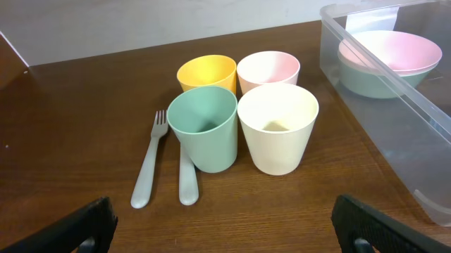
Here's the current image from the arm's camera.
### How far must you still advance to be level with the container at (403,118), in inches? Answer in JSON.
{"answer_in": 4.9}

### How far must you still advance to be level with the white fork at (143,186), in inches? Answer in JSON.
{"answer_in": 5.6}

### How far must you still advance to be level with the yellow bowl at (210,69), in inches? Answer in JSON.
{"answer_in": 10.3}

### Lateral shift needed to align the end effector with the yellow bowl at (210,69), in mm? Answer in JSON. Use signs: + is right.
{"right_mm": -23}

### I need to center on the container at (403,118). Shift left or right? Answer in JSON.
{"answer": "right"}

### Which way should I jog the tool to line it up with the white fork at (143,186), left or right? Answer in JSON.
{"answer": "left"}

